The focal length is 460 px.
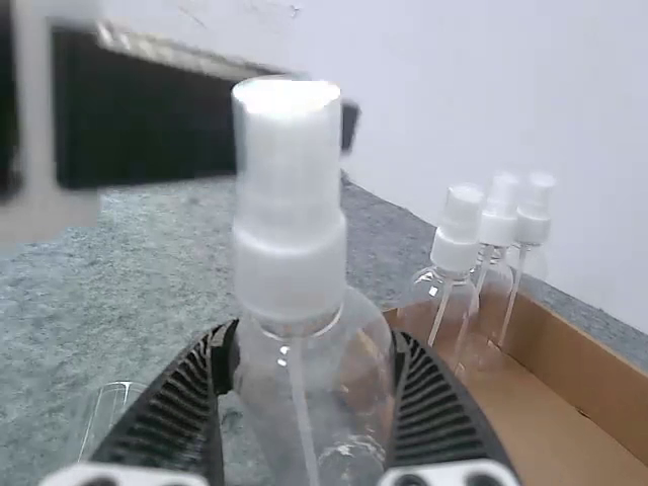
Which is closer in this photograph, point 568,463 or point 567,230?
point 568,463

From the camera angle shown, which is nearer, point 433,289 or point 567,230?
point 433,289

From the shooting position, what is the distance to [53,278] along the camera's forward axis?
337mm

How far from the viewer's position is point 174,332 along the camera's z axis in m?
0.313

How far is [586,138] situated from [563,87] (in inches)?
1.96

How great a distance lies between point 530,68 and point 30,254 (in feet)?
1.496

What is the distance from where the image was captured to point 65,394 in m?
0.256

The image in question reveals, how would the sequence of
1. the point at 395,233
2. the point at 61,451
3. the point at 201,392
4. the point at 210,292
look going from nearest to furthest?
the point at 201,392, the point at 61,451, the point at 210,292, the point at 395,233

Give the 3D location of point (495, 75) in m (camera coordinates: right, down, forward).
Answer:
(0.157, -0.164, 0.445)

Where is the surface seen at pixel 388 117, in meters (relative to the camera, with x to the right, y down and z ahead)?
(0.066, -0.152, 0.551)

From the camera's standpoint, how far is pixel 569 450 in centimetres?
29.0

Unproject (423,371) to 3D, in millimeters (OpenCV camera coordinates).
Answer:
(20, 28, 101)

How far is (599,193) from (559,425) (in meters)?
0.219

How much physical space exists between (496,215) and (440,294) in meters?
0.057

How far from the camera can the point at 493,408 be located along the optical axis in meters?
0.307

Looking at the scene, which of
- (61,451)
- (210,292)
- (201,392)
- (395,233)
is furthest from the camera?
(395,233)

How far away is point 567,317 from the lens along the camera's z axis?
0.426 meters

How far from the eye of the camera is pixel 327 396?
0.336 ft

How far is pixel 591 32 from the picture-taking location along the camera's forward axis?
38.5 centimetres

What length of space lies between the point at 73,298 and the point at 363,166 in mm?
383

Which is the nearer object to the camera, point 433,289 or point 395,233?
point 433,289

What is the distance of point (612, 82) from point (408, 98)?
0.670 feet

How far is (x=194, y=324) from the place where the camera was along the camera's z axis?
0.323 metres
